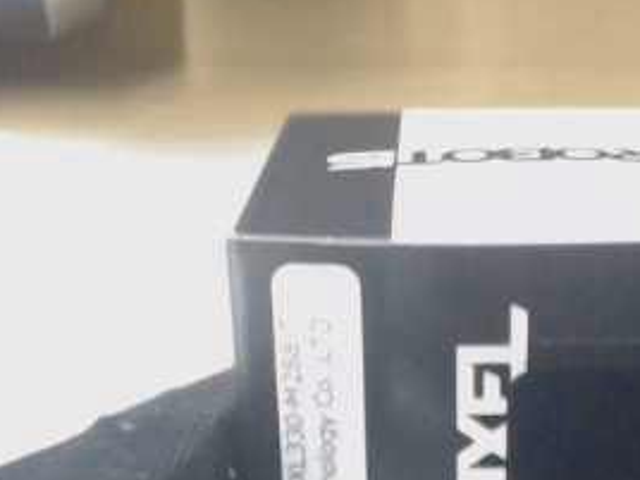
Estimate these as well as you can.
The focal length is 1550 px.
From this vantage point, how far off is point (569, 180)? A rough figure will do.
14 cm or so.
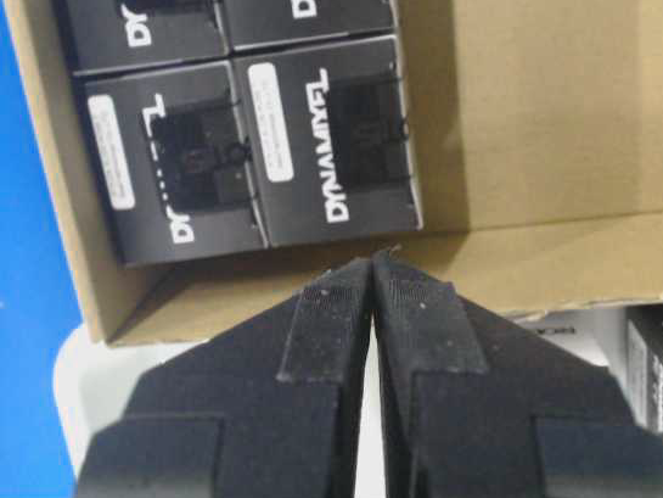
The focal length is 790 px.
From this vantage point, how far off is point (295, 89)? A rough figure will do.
23 cm or so.
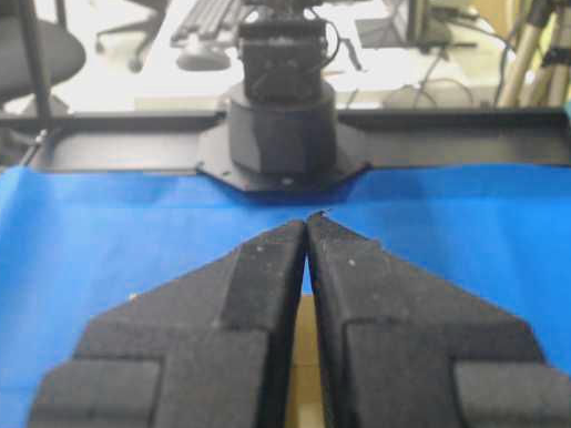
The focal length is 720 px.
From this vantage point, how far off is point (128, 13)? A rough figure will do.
312 cm or so.
